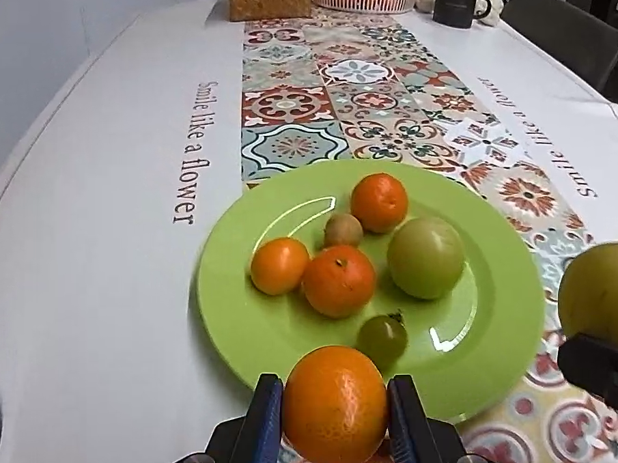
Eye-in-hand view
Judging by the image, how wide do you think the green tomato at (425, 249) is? 0.046 m
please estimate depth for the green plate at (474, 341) 0.234 m
